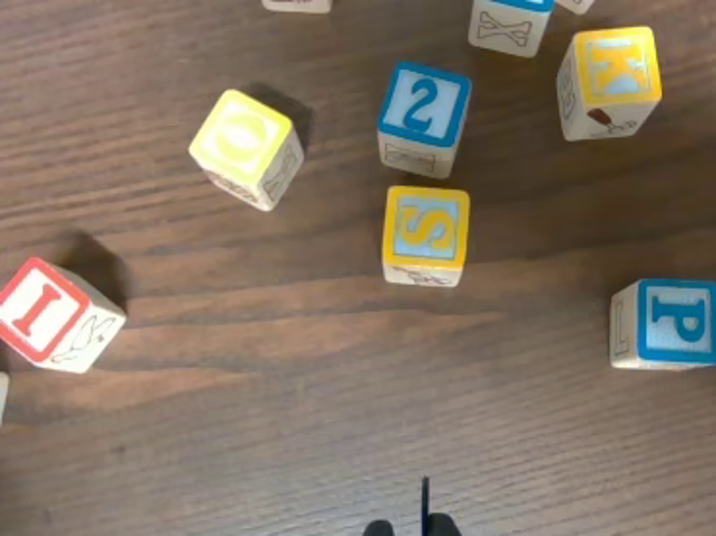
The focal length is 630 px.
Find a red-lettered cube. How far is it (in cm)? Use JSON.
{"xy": [57, 320], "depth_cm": 22.3}
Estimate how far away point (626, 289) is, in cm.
23.4
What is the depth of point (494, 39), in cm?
26.1
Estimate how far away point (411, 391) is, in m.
0.250
